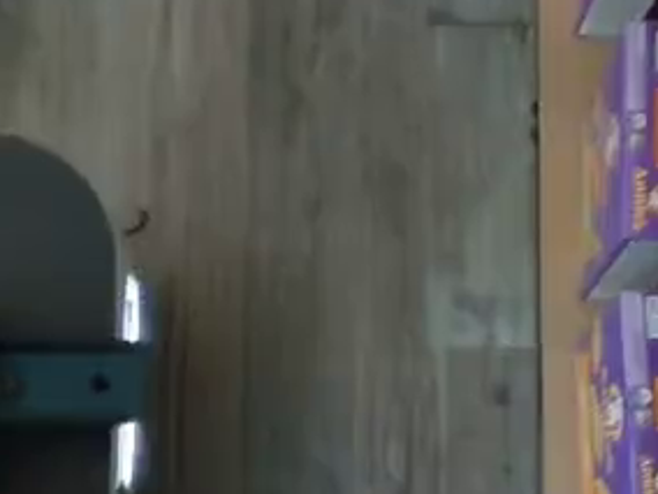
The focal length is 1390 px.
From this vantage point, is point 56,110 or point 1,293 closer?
point 1,293

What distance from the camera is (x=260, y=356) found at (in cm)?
106.7

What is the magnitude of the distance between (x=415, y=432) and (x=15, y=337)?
0.402 metres

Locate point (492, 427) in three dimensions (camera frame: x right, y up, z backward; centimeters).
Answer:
(12.4, -13.7, -105.0)

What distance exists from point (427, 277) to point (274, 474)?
191 mm

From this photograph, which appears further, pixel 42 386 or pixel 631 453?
pixel 631 453

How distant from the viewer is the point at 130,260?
1086mm

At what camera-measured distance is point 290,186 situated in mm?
1098

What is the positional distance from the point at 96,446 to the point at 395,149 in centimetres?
45.0

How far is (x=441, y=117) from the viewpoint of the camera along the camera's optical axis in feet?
3.641

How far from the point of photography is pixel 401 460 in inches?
41.18

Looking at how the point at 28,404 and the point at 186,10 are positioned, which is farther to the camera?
the point at 186,10

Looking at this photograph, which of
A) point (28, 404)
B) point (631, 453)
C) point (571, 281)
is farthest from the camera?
point (571, 281)

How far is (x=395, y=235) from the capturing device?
1.088 meters

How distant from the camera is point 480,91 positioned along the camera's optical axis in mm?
1115

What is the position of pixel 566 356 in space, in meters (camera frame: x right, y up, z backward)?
(0.171, -0.078, -0.992)

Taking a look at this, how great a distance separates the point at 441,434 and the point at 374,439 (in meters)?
0.051

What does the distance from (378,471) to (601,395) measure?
0.793 ft

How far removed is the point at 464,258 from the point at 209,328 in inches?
7.98

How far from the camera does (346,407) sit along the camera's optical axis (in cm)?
105.6

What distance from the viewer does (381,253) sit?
3.558ft

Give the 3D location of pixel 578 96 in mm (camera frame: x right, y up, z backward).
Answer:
(186, 113, -1041)

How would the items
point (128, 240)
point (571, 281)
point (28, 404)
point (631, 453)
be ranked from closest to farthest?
point (28, 404) → point (631, 453) → point (571, 281) → point (128, 240)
